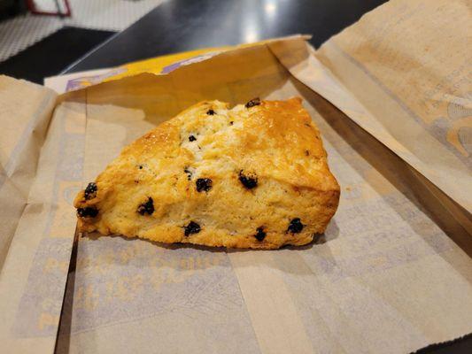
[request] What length does the triangular scone near x=218, y=180 have? I need it in inches. No need to be exact. Tell me briefly.
[reply] About 5 inches.
